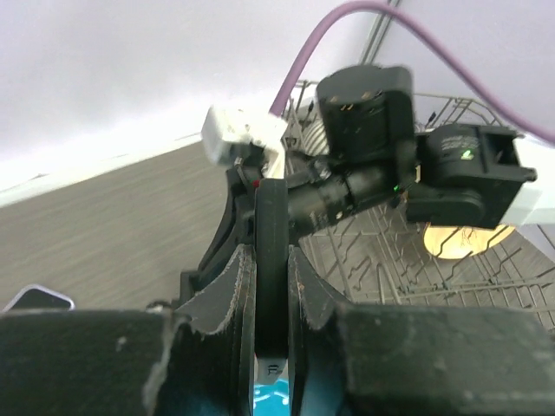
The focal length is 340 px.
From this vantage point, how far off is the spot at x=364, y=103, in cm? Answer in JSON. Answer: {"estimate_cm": 23.0}
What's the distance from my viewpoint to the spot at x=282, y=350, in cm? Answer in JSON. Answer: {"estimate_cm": 11.5}
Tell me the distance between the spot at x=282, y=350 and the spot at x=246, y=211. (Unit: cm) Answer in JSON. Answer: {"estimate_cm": 15.5}
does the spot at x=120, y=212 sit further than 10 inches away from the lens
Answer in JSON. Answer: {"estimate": true}
